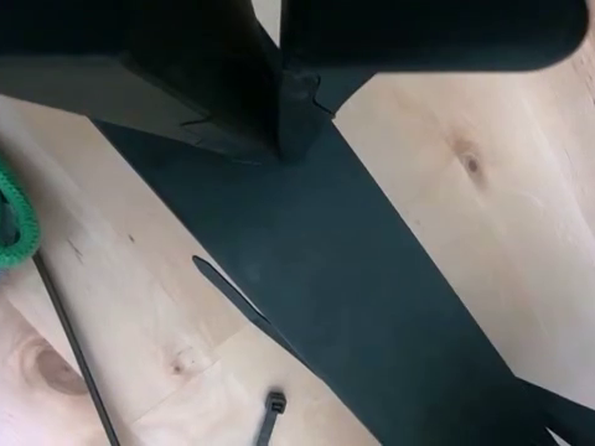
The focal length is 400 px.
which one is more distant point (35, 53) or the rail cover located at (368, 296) That would be the rail cover located at (368, 296).
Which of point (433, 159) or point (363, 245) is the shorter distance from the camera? Point (363, 245).
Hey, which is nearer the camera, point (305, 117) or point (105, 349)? I'd say point (305, 117).
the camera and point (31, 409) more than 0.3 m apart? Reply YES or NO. NO
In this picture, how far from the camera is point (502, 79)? About 0.175 m.
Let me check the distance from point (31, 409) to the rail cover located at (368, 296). It's about 0.133 m.
